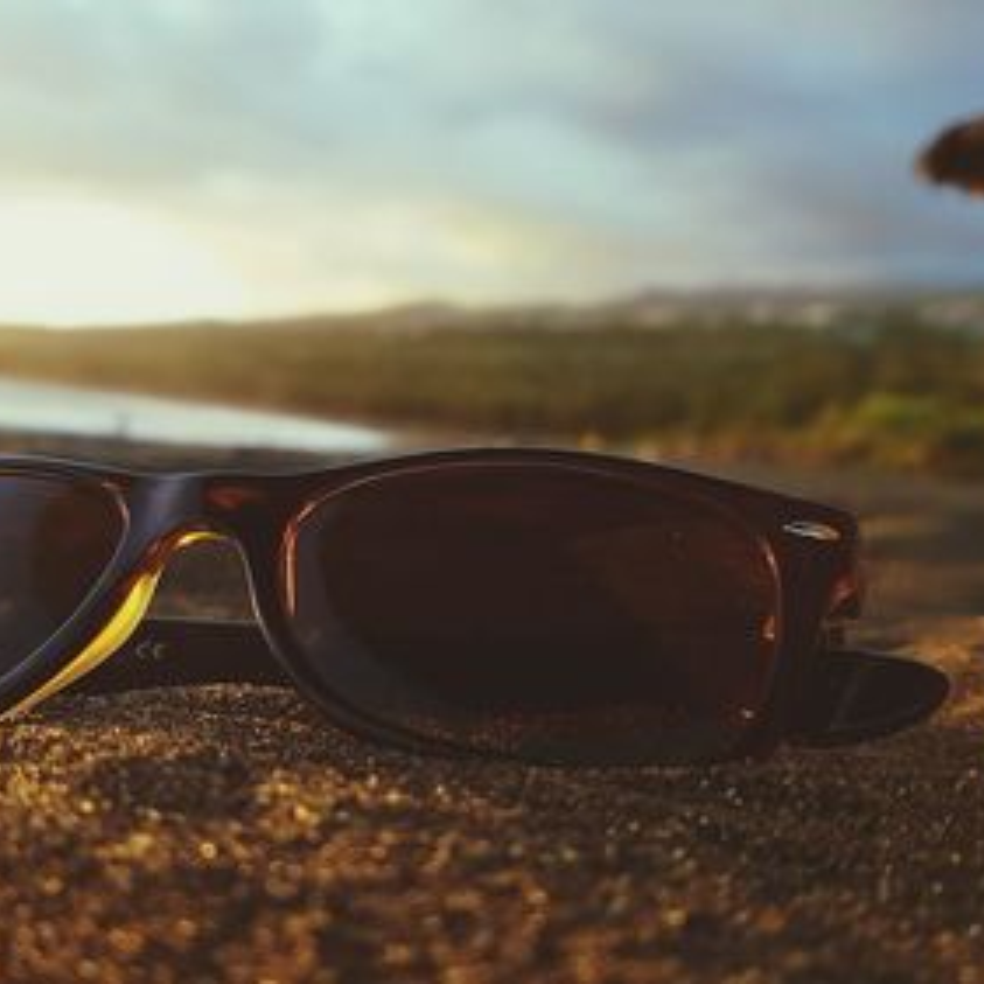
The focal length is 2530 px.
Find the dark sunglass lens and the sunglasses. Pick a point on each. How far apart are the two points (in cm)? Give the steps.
Dark sunglass lens: pixel (537, 614), depth ≈ 29.4 cm
Sunglasses: pixel (334, 607), depth ≈ 29.3 cm
Difference in the image plane ≈ 2.4 cm
Depth difference = 29.4 − 29.3 = 0.1 cm
Straight-line distance = √(difference in the image plane² + depth difference²) = √(2.4² + 0.1²) = 2.4 cm
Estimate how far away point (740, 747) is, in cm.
27.5
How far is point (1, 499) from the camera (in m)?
0.310
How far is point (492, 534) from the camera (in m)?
0.296
